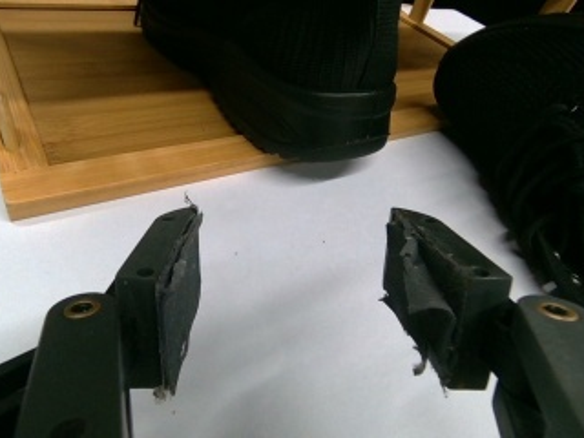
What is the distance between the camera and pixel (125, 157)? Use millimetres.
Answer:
184 mm.
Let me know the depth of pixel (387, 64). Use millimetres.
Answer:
195 mm.
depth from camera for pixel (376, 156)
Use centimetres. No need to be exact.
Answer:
26 cm.
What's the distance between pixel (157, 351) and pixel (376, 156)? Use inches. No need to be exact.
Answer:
9 in.
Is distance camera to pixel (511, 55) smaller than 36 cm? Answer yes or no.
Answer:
Yes.
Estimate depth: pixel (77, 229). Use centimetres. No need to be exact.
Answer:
16 cm.
